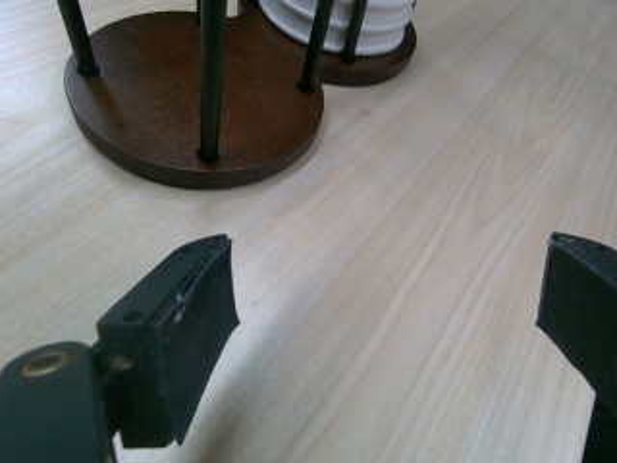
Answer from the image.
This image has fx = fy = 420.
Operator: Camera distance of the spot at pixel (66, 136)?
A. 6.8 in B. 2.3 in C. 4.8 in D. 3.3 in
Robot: A. 6.8 in
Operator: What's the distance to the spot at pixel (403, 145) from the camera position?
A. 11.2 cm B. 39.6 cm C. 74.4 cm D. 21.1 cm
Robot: D. 21.1 cm
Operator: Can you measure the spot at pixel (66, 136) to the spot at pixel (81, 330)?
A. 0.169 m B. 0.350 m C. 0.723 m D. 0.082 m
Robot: D. 0.082 m
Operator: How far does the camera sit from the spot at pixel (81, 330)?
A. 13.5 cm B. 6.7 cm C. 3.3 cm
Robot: A. 13.5 cm
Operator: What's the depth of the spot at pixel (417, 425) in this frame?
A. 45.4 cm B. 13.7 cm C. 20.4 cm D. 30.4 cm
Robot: B. 13.7 cm
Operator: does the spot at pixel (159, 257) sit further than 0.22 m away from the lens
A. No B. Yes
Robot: A. No
